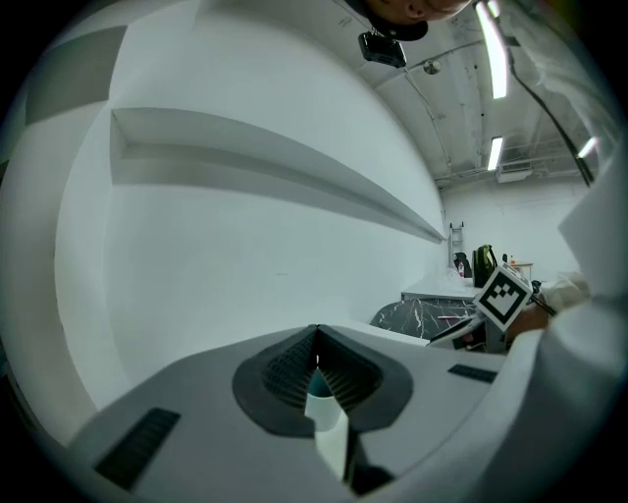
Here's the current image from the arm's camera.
what is distance of the spot at <363, 195> to the camera
A. 164.0 centimetres B. 84.1 centimetres C. 319.7 centimetres
B
the spot at <341, 323> vs the spot at <319, 129>, which is further away
A. the spot at <341, 323> B. the spot at <319, 129>
A
Tell me whether the spot at <437, 297> is closer to the camera than the spot at <259, 280>.
A. No B. Yes
A
What's the range from the camera to the spot at <445, 197>?
A. 311.7 centimetres B. 1512.4 centimetres C. 893.3 centimetres D. 527.7 centimetres
A
Estimate depth: the spot at <244, 146>.
A. 40.4 centimetres B. 88.5 centimetres
A
distance from the spot at <259, 280> to the spot at <363, 195>?
A. 75.1 centimetres B. 141.2 centimetres
A
Next, the distance between the spot at <319, 129> and the spot at <445, 197>.
A. 800.1 centimetres B. 457.6 centimetres
B
